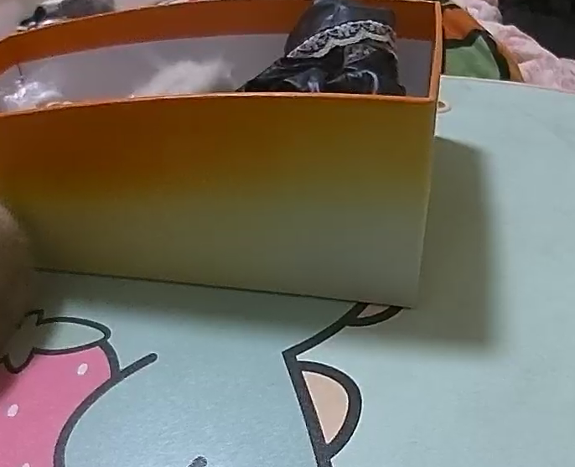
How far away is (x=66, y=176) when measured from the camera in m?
0.161

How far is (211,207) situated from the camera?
15.8 cm

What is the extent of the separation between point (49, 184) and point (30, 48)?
0.161 meters

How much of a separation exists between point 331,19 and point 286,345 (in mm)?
140

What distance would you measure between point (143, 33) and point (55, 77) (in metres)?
0.061

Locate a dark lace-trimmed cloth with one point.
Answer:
(339,49)

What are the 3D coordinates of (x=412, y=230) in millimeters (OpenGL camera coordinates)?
(36, 1, -148)

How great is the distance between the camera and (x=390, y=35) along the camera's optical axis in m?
0.203

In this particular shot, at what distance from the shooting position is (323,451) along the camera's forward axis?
0.125 metres

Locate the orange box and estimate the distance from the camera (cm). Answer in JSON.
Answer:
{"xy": [204, 179], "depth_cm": 15.2}

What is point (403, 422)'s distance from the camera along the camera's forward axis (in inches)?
5.11

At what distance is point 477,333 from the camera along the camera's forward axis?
15.3 cm

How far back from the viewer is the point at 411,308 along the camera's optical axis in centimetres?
16.5

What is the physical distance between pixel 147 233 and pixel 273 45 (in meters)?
0.138

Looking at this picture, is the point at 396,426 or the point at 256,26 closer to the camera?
the point at 396,426

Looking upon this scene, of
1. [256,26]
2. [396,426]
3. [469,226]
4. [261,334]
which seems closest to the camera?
[396,426]

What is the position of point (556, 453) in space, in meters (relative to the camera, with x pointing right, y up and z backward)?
(0.071, -0.056, -0.114)

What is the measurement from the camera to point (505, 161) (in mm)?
246

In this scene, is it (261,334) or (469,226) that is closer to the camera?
(261,334)
